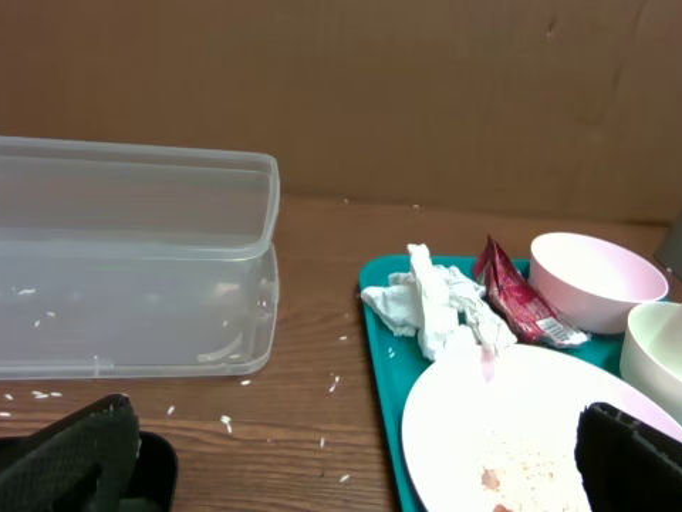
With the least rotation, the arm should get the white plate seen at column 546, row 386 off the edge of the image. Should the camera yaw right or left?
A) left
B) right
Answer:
A
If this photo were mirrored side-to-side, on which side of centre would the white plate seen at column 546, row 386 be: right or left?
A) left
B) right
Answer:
A
